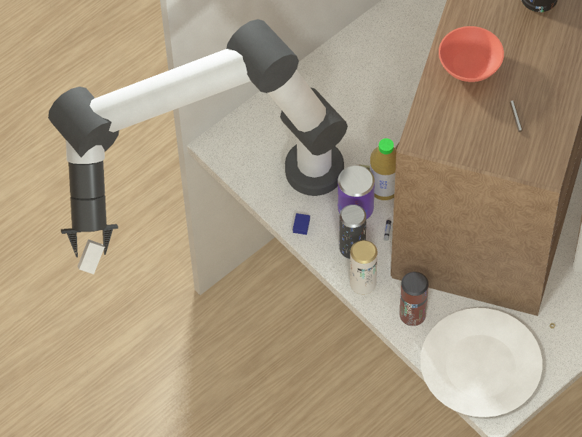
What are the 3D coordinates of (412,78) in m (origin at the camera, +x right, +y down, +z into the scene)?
(0.260, -0.298, 4.447)

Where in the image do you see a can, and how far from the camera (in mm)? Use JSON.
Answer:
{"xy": [356, 189], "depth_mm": 4180}

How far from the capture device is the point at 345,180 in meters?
4.191

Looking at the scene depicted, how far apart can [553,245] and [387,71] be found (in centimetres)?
54.5

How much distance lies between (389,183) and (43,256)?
109.8 centimetres

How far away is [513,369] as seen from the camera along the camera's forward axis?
4.086 meters

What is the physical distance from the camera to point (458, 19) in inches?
155.39

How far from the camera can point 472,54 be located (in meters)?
3.900

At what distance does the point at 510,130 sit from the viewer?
381.8 cm

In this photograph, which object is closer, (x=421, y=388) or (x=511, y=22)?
(x=511, y=22)

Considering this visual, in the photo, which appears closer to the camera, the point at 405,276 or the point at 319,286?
the point at 405,276

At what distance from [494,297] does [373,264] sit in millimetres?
257

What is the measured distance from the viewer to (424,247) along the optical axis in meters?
4.058

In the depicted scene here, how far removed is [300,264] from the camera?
4959 millimetres

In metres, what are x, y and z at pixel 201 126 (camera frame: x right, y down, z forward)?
(-0.188, -0.192, 4.359)

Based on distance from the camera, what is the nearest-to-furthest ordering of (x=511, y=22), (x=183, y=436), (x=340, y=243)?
(x=511, y=22), (x=340, y=243), (x=183, y=436)

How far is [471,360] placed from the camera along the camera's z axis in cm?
409.8

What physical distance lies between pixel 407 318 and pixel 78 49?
1.534 m
